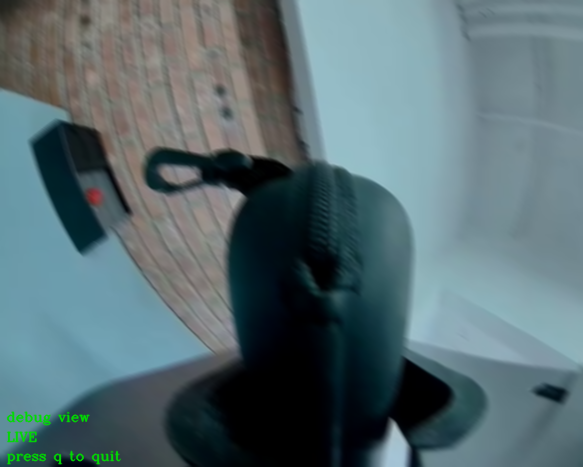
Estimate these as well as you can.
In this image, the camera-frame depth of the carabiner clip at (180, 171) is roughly 53.9 cm.
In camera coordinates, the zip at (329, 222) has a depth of 5.7 cm.
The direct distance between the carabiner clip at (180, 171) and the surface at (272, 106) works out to 35.4 cm.
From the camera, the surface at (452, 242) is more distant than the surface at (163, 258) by 73.8 cm.
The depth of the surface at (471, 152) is 105.7 cm.
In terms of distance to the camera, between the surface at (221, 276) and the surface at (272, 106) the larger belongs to the surface at (221, 276).
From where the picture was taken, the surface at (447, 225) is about 118.9 cm away.
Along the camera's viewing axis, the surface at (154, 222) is 54.6 cm out.
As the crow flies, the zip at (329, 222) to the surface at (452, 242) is 189.5 cm.
